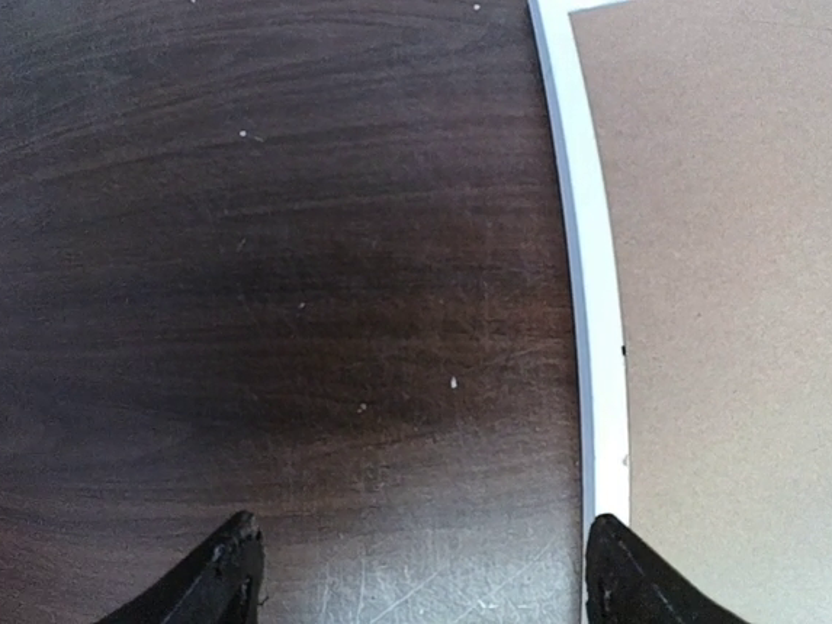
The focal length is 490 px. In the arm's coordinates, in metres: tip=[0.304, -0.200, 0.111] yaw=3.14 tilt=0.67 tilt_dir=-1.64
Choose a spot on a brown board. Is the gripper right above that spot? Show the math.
Brown board: pixel (732, 93)
Where the gripper would land: (412, 477)
Offset right in the picture ≈ 0.143 m
Offset up in the picture ≈ 0.159 m
Picture right, in the arm's axes = (cos(yaw), sin(yaw)) = (cos(3.14), sin(3.14)) = (-1.000, 0.002)
Picture up, in the arm's axes = (-sin(yaw), cos(yaw)) = (-0.002, -1.000)
Move = offset right · picture right + offset up · picture up = 0.143 · (-1.000, 0.002) + 0.159 · (-0.002, -1.000) = (-0.143, -0.159) m
New position = tip + move = (0.304, -0.200) + (-0.143, -0.159) = (0.161, -0.359) m
Length of the move = √((-0.143)² + (-0.159)²) = 0.214 m
Lined up (within 0.02 m)? 0.214 ≥ 0.02, so no
